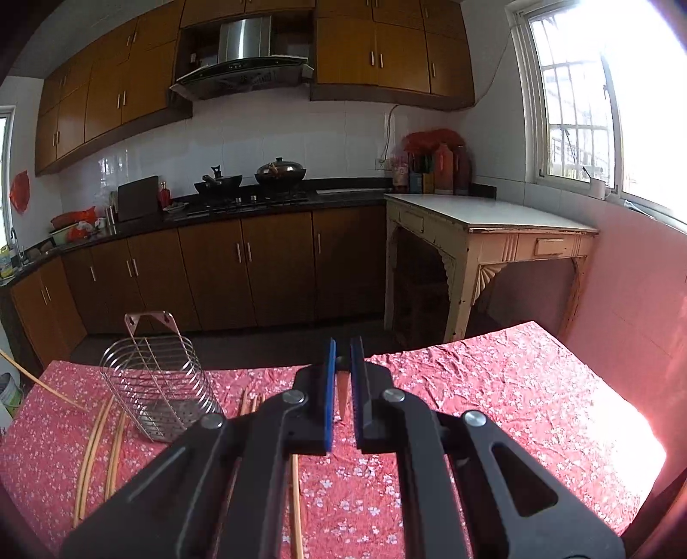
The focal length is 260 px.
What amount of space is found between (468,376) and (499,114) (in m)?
1.68

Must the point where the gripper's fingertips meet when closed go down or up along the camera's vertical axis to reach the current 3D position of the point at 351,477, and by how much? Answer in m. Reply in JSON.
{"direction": "down", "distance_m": 0.192}

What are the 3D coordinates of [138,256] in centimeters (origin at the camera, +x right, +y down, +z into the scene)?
(-121.6, -14.5, 122.0)

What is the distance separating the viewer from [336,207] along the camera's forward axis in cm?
135.5

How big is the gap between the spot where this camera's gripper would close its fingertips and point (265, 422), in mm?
68

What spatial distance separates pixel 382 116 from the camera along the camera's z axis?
169.4 centimetres

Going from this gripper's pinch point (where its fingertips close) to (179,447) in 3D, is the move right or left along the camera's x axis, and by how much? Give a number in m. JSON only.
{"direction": "left", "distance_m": 0.047}

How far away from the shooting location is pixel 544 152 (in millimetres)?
1063

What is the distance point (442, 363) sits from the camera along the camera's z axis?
1.395 ft

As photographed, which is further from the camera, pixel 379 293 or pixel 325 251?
pixel 379 293

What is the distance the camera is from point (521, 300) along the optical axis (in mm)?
1296

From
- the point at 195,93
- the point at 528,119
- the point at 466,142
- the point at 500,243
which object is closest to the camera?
the point at 500,243

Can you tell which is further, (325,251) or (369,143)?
(369,143)

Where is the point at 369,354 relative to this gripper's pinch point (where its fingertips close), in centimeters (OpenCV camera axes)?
(14.4, 35.9, 125.4)

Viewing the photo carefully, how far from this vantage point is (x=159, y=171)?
5.018 feet

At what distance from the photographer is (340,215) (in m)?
1.38

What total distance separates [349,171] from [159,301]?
1.59 meters

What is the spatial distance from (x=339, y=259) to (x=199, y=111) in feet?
5.01

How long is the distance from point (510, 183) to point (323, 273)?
4.193 ft

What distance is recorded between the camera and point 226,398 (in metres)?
0.35

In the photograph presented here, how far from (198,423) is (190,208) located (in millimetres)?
1839

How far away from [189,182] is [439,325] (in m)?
1.91

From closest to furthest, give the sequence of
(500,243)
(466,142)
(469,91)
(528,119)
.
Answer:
(500,243) < (528,119) < (469,91) < (466,142)

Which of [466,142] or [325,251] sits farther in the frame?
[466,142]

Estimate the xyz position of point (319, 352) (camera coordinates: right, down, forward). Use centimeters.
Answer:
(-12.6, 39.3, 140.9)

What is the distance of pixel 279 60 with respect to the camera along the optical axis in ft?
3.51

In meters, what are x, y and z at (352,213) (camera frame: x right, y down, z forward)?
(0.054, -0.356, 1.384)
